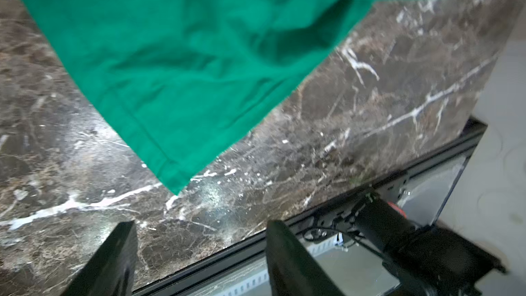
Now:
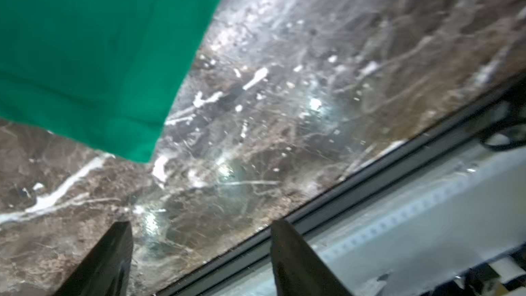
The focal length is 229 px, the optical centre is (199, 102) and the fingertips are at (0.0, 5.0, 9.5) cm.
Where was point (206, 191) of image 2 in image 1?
[181, 224]
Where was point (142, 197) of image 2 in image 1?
[151, 216]
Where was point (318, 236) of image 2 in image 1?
[220, 279]
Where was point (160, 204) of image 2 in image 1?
[156, 224]
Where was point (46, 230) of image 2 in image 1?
[86, 222]
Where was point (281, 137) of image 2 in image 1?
[228, 203]
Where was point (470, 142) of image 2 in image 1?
[299, 234]
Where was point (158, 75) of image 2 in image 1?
[201, 158]
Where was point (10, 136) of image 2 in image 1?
[125, 161]
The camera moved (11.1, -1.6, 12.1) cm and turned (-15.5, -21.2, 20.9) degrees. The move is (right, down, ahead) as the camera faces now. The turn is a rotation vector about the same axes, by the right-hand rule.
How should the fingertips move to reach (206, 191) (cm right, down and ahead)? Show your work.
Match in image 1: (181, 224)
Lens distortion: small
Without the rotation = (181, 224) rotated by (15.5, 21.2, -20.9) degrees = (297, 142)
Shift in x = 297 - 206 = 91 px
Pixels from centre = 297 - 199 = 98 px
Depth = (focal length * move right - pixels from centre * move ahead) / shift = (229 * 11.1 - 98 * 12.1) / 91 = (2541.9 - 1185.8) / 91 = 1356.1 / 91 = 14.9 cm
Right of the camera ~ 0.4 cm
Down from the camera ~ 5.4 cm
From the fingertips = (right, down, depth) - fingertips = (0.4, 5.4, 14.9) - (0.0, 5.0, 9.5) = (0.4, 0.4, 5.4) cm
Would closing now pinch that exact spot? no
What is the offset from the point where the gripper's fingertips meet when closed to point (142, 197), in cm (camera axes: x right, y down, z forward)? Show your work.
Match in image 1: (151, 216)
Lens distortion: small
Without the rotation = (151, 216) rotated by (15.5, 21.2, -20.9) degrees = (266, 142)
Shift in x = 266 - 142 = 124 px
Pixels from centre = 266 - 199 = 67 px
Depth = (focal length * move right - pixels from centre * move ahead) / shift = (229 * 11.1 - 67 * 12.1) / 124 = (2541.9 - 810.7) / 124 = 1731.2 / 124 = 14.0 cm
Right of the camera ~ -3.5 cm
Down from the camera ~ 5.4 cm
From the fingertips = (right, down, depth) - fingertips = (-3.5, 5.4, 14.0) - (0.0, 5.0, 9.5) = (-3.5, 0.4, 4.5) cm
Would closing now pinch that exact spot? no
